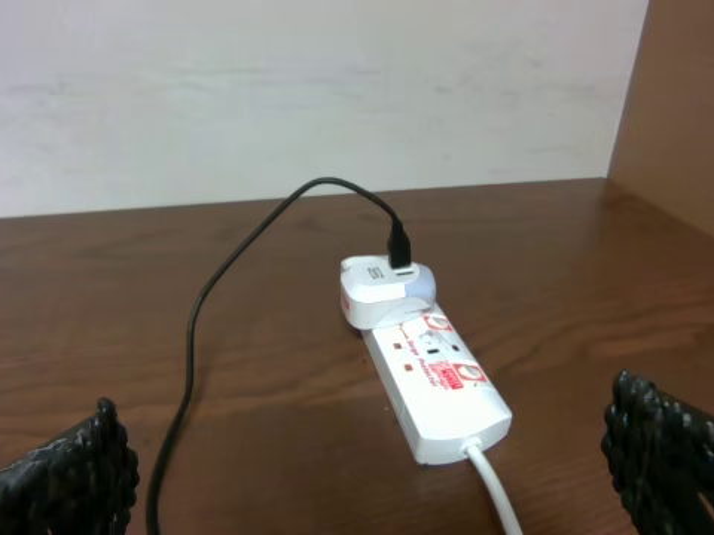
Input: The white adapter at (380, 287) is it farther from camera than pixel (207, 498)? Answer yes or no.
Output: yes
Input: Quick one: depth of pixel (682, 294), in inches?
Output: 17.8 in
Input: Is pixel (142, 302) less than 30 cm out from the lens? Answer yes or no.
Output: no
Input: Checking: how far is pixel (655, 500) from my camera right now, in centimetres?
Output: 7.5 cm
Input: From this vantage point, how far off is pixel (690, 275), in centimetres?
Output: 48.2 cm
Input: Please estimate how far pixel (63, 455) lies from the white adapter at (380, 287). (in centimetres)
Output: 27.7 cm
